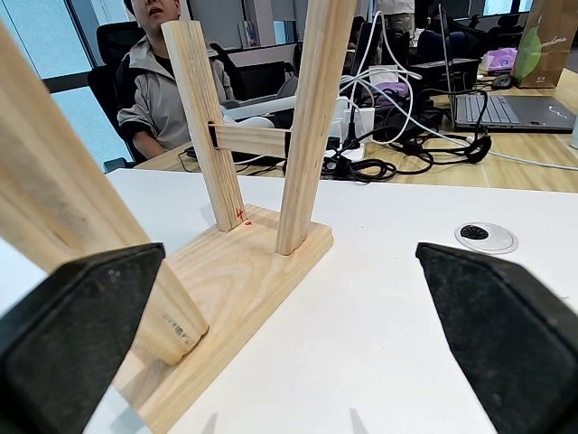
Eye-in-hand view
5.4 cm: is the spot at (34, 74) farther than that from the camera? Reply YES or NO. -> YES
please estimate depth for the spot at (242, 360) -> I'd estimate 21.5 cm.
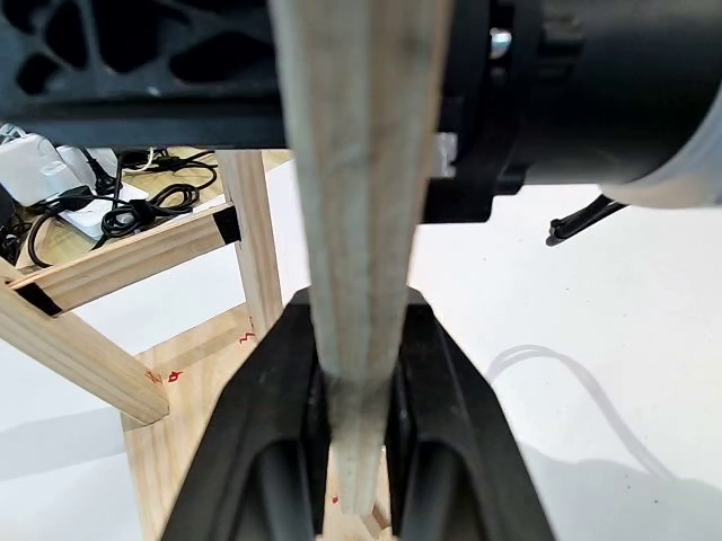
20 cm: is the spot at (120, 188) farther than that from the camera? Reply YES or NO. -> YES
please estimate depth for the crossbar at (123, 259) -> I'd estimate 19.2 cm.
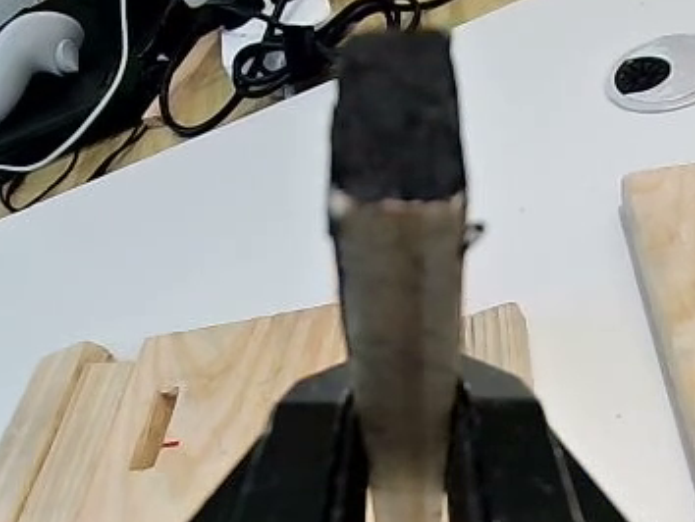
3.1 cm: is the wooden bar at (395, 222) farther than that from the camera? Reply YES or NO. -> YES
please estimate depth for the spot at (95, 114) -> I'd estimate 51.7 cm.
